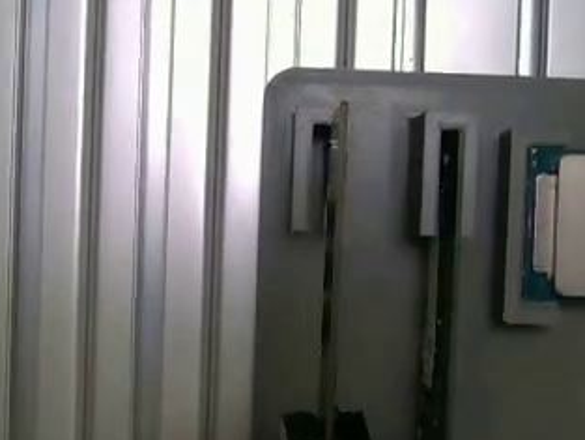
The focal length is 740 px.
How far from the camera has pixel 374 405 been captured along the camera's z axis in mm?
229

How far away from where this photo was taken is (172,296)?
0.770 feet

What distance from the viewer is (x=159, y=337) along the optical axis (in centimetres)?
23.7

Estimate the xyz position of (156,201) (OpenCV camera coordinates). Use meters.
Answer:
(-0.044, -0.006, 0.236)

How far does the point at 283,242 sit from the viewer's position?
0.23 meters

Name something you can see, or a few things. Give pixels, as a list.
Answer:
- ram (335,248)

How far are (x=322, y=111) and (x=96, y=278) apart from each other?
3.56 inches

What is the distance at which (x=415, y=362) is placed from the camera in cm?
22.9

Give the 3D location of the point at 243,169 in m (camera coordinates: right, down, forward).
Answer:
(-0.016, -0.016, 0.234)

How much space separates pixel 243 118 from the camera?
234mm

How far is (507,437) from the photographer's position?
0.23 meters

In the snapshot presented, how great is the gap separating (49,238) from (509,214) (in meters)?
0.14

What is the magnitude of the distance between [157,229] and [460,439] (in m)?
0.12

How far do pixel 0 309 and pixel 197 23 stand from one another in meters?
0.11

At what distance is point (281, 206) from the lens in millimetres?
228
